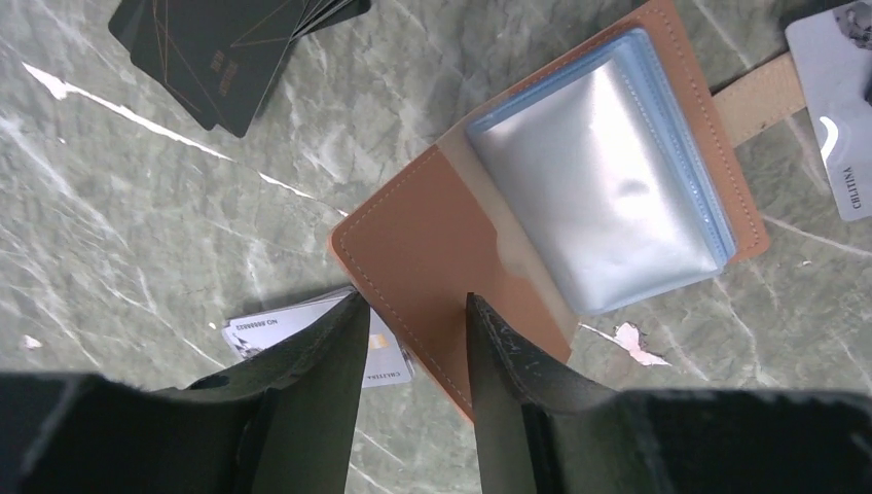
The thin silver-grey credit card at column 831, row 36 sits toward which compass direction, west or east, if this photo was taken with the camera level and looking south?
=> west
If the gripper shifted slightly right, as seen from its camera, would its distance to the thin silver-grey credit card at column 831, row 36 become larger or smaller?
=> smaller
